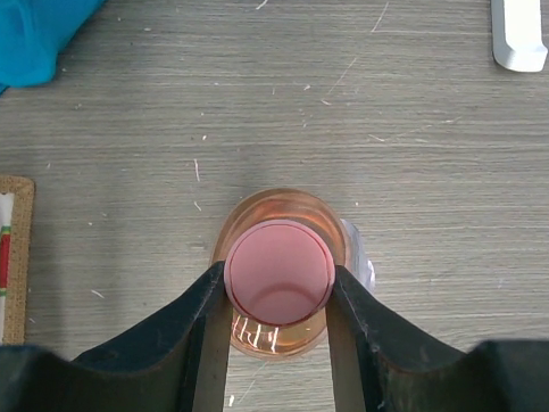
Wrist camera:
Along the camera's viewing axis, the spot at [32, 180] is 12.7 inches out.
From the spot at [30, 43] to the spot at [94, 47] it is 3.1 inches.
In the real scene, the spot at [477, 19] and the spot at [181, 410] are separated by 14.9 inches, point to point.
